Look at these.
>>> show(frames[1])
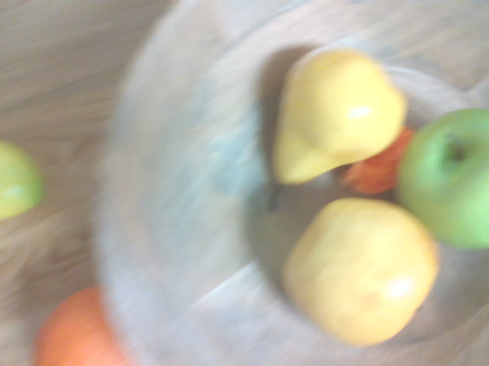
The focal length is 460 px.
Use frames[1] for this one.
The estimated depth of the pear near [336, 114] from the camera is 9.8 in.
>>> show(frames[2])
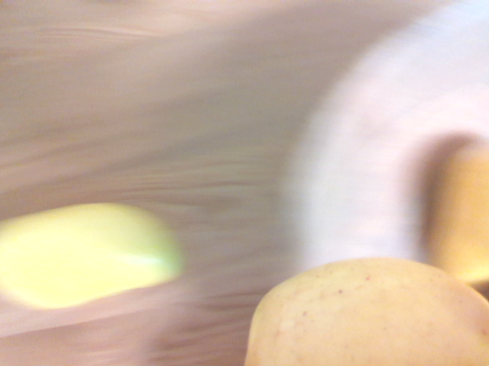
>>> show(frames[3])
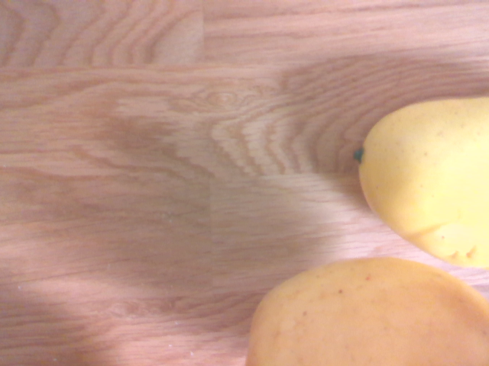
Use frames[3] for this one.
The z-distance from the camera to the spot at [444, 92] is 8.6 in.
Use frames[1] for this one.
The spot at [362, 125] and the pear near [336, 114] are 0.6 in apart.
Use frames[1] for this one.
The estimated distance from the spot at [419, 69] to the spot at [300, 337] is 7.4 in.
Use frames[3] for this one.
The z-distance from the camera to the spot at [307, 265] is 8.7 in.
